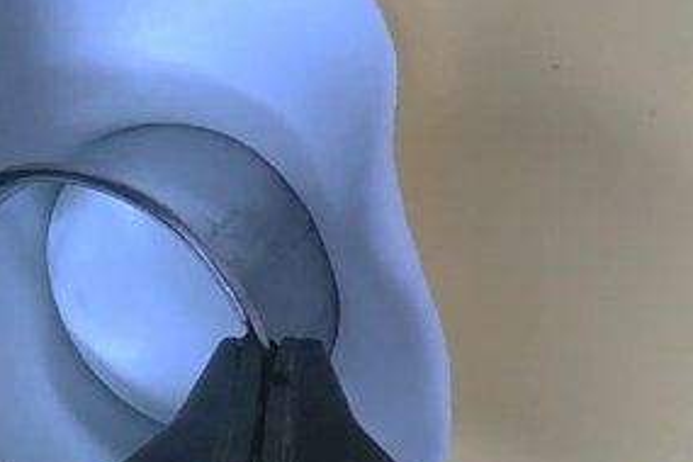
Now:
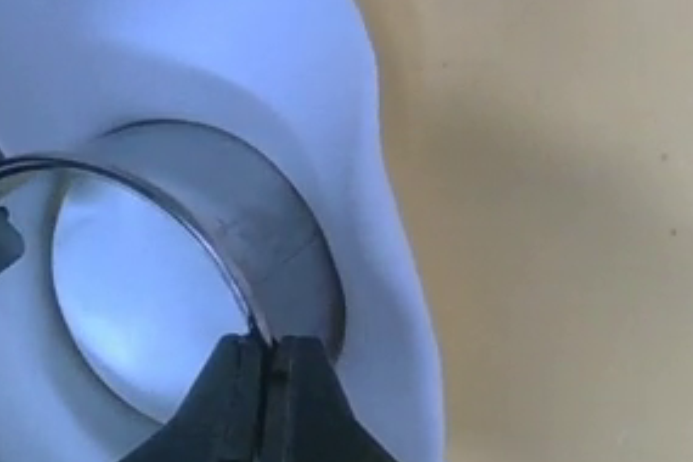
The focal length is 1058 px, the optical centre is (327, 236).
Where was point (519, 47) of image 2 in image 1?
out of view
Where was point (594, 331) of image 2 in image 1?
out of view
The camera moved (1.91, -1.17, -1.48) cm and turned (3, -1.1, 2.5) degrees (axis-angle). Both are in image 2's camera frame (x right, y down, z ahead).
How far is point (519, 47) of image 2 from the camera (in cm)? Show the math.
In image 1: out of view, so can't triangulate
Depth by eye ≈ 14.9 cm
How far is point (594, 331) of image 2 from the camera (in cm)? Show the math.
In image 1: out of view, so can't triangulate
Depth by eye ≈ 15.8 cm
